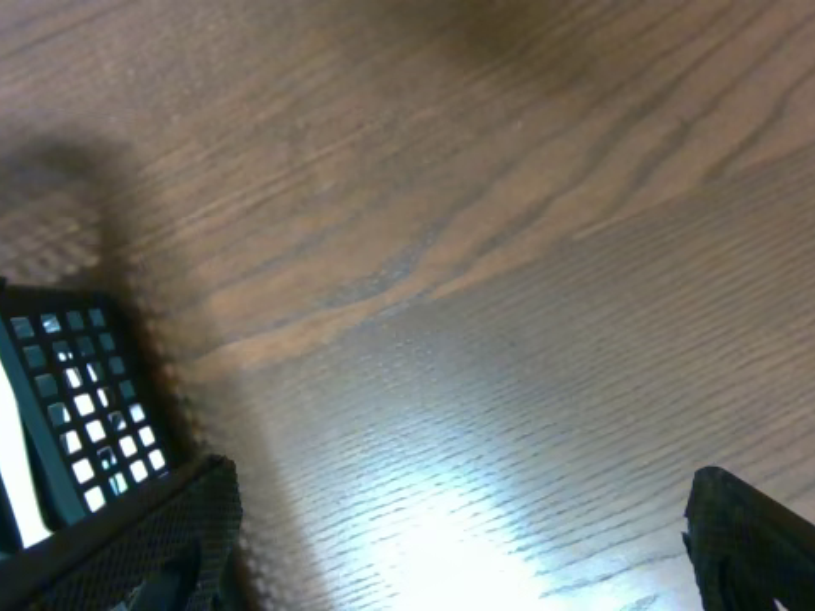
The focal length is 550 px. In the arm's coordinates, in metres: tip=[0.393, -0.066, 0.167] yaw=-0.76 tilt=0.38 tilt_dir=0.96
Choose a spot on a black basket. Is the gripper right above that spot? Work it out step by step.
Black basket: pixel (58, 331)
Where the gripper would land: (481, 356)
Gap right in the picture ~ -0.176 m
Gap up in the picture ~ 0.014 m
Picture right, in the arm's axes = (cos(yaw), sin(yaw)) = (cos(-0.76), sin(-0.76)) = (0.725, -0.689)
Picture up, in the arm's axes = (-sin(yaw), cos(yaw)) = (0.689, 0.725)
Move = gap right * picture right + gap up * picture up = -0.176 * (0.725, -0.689) + 0.014 * (0.689, 0.725) = (-0.118, 0.131) m
Goal = tip + move = (0.393, -0.066) + (-0.118, 0.131) = (0.275, 0.065) m
Distance to move = sqrt((-0.118)**2 + 0.131**2) = 0.176 m
Lined up (within 0.02 m)? 0.176 >= 0.02, so no
